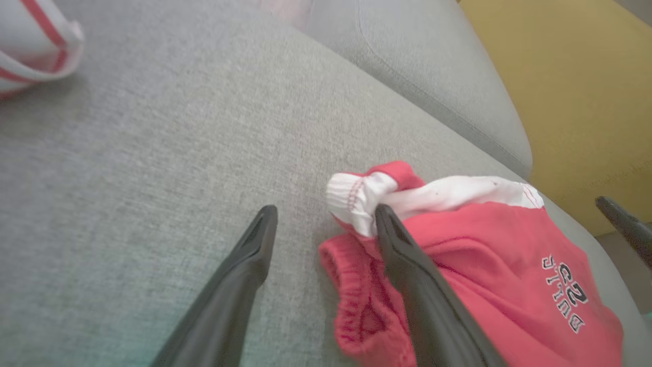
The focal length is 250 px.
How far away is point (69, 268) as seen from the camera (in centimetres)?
7.2

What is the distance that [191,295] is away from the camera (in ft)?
0.279

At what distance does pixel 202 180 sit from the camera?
0.105 metres

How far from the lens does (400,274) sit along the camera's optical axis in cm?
8.0

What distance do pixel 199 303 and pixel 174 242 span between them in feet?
0.123

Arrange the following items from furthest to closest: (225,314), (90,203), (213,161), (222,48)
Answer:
(222,48)
(213,161)
(90,203)
(225,314)

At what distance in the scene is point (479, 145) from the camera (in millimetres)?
489

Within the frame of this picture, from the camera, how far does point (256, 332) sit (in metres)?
0.090

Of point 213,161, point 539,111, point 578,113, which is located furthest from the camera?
point 539,111

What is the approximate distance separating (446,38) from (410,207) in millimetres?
560

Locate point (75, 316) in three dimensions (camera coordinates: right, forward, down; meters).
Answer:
(-0.073, 0.068, 0.036)

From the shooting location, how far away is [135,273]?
0.080m

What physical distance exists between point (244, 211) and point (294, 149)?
0.048 metres

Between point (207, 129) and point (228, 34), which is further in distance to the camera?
point (228, 34)

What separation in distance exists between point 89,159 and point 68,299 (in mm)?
49

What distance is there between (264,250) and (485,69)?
2.503ft

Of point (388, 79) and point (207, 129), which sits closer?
point (207, 129)

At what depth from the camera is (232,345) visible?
0.205ft

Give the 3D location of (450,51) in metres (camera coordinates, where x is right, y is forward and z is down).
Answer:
(0.248, 0.489, -0.287)

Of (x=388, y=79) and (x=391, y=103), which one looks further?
(x=388, y=79)

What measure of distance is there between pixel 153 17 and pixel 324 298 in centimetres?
17.8

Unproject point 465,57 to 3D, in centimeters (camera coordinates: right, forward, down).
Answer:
(30.0, 52.5, -29.4)

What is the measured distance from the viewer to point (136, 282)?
0.259 feet
